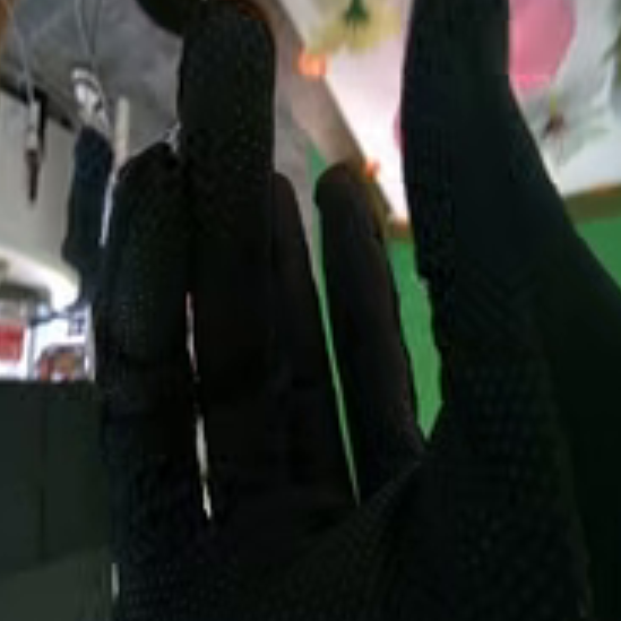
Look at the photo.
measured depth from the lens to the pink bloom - 171 millimetres.
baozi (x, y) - No baozi in view.
